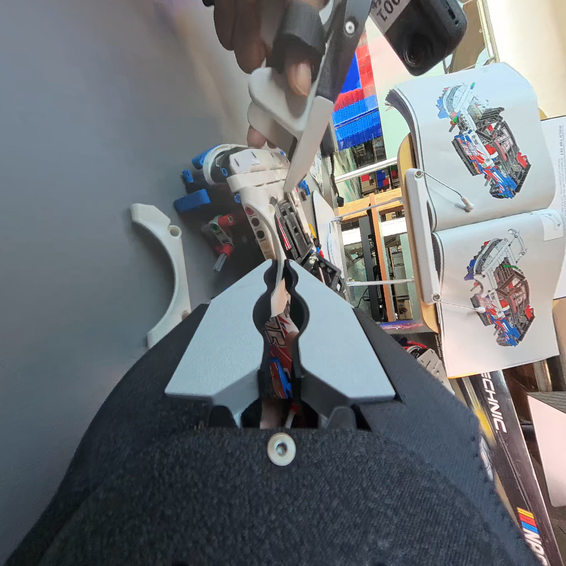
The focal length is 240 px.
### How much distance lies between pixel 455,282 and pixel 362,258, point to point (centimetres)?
about 434.8 cm

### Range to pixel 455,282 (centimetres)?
about 37.3 cm

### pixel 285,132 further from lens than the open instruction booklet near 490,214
no

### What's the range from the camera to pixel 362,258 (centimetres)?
about 451.6 cm

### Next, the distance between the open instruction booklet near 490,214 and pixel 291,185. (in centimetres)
about 35.6 cm

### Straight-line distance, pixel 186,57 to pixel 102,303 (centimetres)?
about 18.9 cm

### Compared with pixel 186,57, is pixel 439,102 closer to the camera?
no

